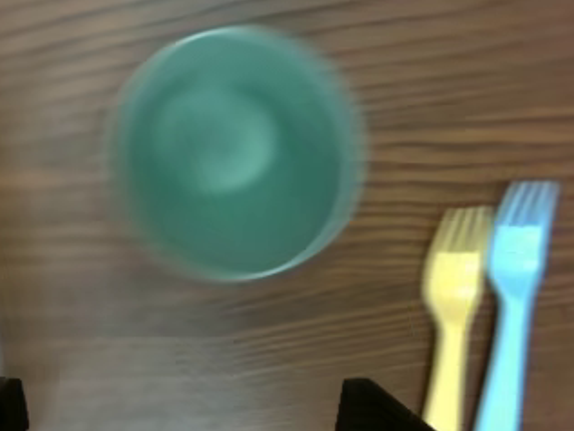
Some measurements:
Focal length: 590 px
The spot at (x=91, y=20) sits 23.9 centimeters from the camera.
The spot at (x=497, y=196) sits 29.3 centimeters from the camera.
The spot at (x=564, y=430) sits 32.8 centimeters from the camera.
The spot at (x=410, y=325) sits 30.0 centimeters from the camera.
